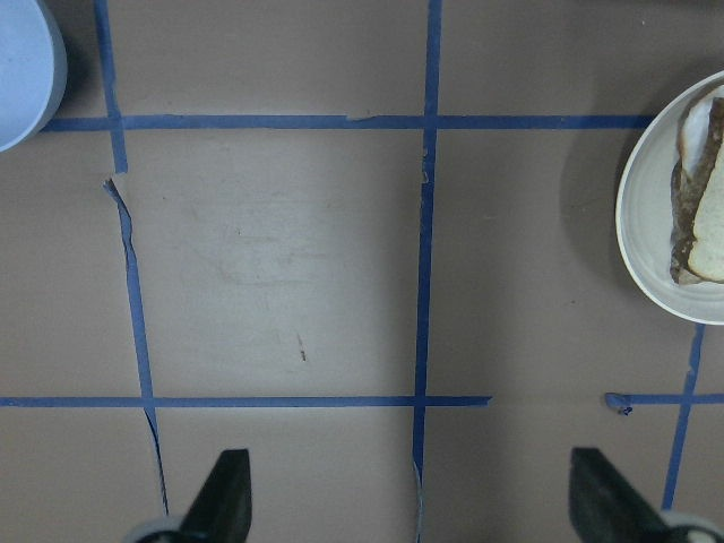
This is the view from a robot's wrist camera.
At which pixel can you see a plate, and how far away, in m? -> [645, 226], 0.41 metres
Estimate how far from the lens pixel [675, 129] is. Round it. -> around 0.39 metres
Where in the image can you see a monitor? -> not in this picture
